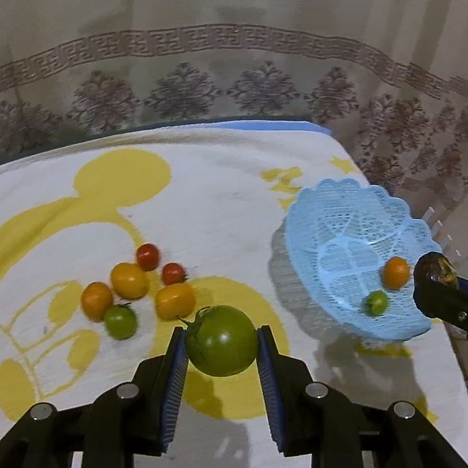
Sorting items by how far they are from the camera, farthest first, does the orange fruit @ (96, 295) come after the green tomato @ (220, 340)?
no
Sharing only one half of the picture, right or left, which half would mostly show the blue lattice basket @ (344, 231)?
right
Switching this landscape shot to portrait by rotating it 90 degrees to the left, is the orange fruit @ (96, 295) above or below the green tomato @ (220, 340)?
below
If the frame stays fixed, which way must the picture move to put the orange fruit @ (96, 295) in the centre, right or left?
right
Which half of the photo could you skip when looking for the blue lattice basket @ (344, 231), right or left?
left
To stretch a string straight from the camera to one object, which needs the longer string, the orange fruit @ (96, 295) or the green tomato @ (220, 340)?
the orange fruit
